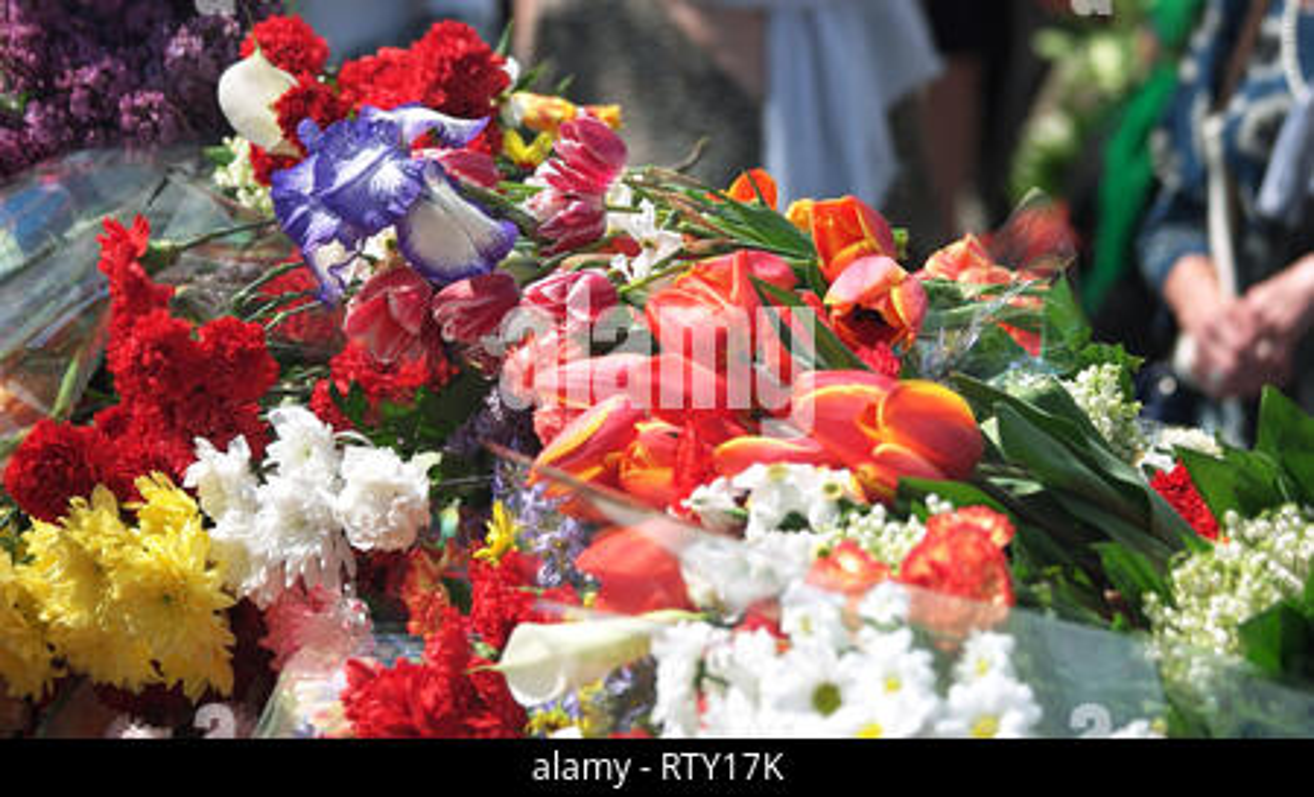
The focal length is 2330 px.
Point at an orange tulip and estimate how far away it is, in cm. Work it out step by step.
Pixel: (889, 430)
Edge pixels: (795, 407), (982, 448)
Apparent size = sqrt((982 - 795)^2 + (448 - 407)^2) = 191 px
True size ≈ 7.5 cm
Distance = focal length * true size / apparent size = 2330 * 7.5 / 191 = 91.5 cm
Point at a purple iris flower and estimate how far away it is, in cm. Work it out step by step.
Pixel: (386, 197)
Edge pixels: (275, 173), (515, 229)
Apparent size = sqrt((515 - 275)^2 + (229 - 173)^2) = 246 px
True size ≈ 10.6 cm
Distance = focal length * true size / apparent size = 2330 * 10.6 / 246 = 100.4 cm
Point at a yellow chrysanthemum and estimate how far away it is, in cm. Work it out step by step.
Pixel: (132, 594)
Edge pixels: (68, 518), (223, 690)
Apparent size = sqrt((223 - 68)^2 + (690 - 518)^2) = 232 px
True size ≈ 10.1 cm
Distance = focal length * true size / apparent size = 2330 * 10.1 / 232 = 101.4 cm
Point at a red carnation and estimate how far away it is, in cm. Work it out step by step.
Pixel: (433, 693)
Edge pixels: (343, 696), (509, 693)
Apparent size = sqrt((509 - 343)^2 + (696 - 693)^2) = 166 px
True size ≈ 6.7 cm
Distance = focal length * true size / apparent size = 2330 * 6.7 / 166 = 94.0 cm
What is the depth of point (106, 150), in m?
1.227
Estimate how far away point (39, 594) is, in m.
1.023
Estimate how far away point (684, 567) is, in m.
0.877
